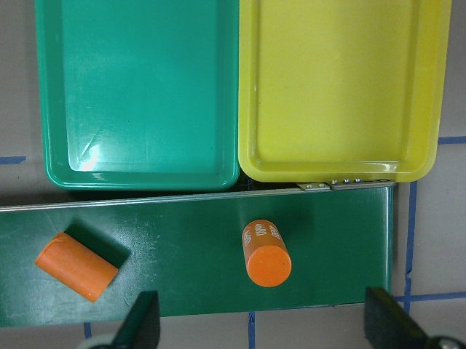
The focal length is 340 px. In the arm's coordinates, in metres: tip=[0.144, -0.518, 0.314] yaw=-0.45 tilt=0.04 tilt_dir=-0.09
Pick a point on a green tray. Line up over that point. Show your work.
Green tray: at (138, 75)
Spot straight below the gripper: (237, 202)
Error right in the image: about -0.124 m
Error up in the image: about 0.162 m
Image right, in the arm's axes = (cos(yaw), sin(yaw)) = (cos(-0.45), sin(-0.45)) = (0.900, -0.435)
Image up, in the arm's axes = (-sin(yaw), cos(yaw)) = (0.435, 0.900)
Move = error right * image right + error up * image up = -0.124 * (0.900, -0.435) + 0.162 * (0.435, 0.900) = (-0.041, 0.200) m
New position = tip + move = (0.144, -0.518) + (-0.041, 0.200) = (0.103, -0.318) m
Length of the move = sqrt((-0.041)^2 + 0.200^2) = 0.204 m
Lined up before the move (within 0.02 m)? 0.204 >= 0.02, so no
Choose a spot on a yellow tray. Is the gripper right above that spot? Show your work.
Yellow tray: at (342, 76)
Spot straight below the gripper: (237, 202)
Error right in the image: about 0.147 m
Error up in the image: about 0.157 m
Image right, in the arm's axes = (cos(yaw), sin(yaw)) = (cos(-0.45), sin(-0.45)) = (0.900, -0.435)
Image up, in the arm's axes = (-sin(yaw), cos(yaw)) = (0.435, 0.900)
Move = error right * image right + error up * image up = 0.147 * (0.900, -0.435) + 0.157 * (0.435, 0.900) = (0.201, 0.077) m
New position = tip + move = (0.144, -0.518) + (0.201, 0.077) = (0.345, -0.441) m
Length of the move = sqrt(0.201^2 + 0.077^2) = 0.215 m
Lined up (within 0.02 m)? 0.215 >= 0.02, so no
